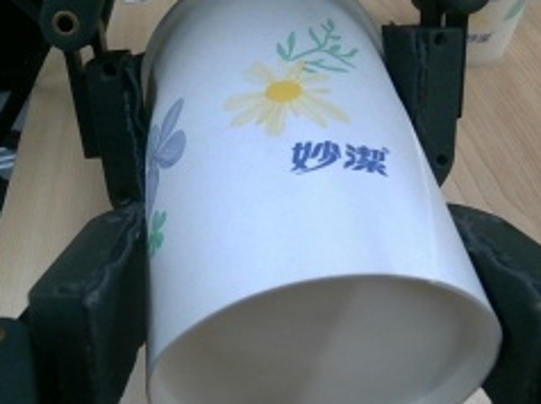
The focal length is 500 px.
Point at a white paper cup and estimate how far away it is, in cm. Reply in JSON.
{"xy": [323, 330], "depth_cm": 6.9}
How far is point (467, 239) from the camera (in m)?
0.080
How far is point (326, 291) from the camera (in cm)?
6.3
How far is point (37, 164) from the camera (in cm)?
28.6
